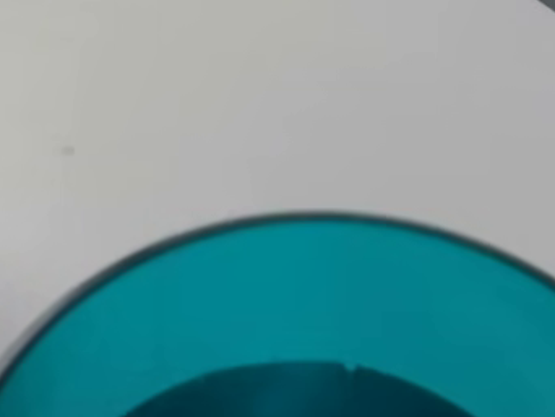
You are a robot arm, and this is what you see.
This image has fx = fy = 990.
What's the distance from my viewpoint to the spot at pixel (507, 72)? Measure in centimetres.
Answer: 29 centimetres
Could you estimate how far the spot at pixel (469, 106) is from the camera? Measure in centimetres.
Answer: 28 centimetres
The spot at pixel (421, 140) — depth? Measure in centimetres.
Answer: 26 centimetres
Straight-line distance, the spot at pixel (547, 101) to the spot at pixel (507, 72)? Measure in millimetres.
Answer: 15 millimetres
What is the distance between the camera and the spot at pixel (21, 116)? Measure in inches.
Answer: 10 inches
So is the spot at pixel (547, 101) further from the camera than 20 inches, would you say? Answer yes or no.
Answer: No
